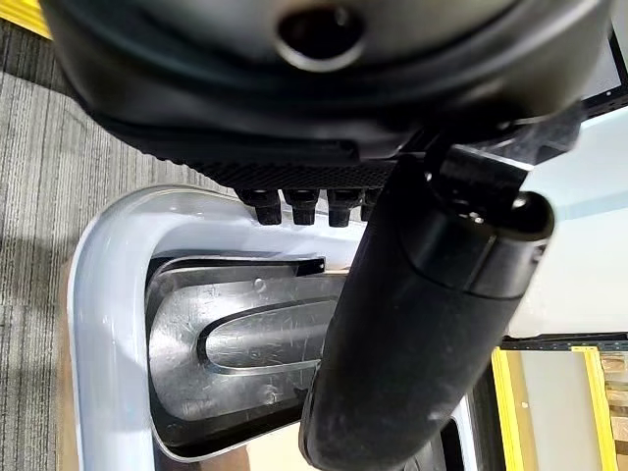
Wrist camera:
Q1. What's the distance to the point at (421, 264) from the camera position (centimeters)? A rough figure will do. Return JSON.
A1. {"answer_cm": 6}

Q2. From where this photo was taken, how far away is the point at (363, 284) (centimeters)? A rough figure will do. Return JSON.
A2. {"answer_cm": 6}

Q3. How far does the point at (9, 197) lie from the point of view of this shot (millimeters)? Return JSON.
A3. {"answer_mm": 421}

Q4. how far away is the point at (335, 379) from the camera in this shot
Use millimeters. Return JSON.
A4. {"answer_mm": 72}

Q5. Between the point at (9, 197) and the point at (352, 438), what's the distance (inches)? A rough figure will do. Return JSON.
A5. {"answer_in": 24}

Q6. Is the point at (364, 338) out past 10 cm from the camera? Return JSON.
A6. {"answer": false}

